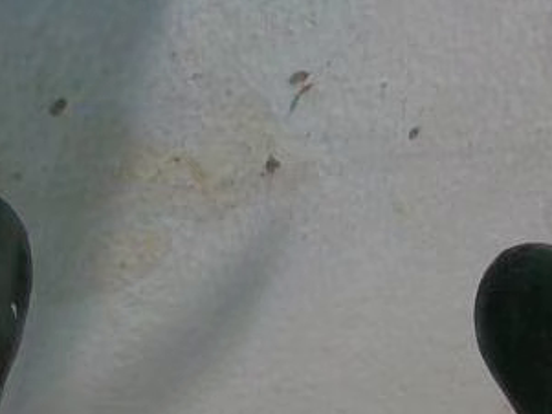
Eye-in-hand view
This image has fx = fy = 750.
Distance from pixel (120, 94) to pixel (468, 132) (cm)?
12.7 centimetres

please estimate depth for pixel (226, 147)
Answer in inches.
8.2 inches

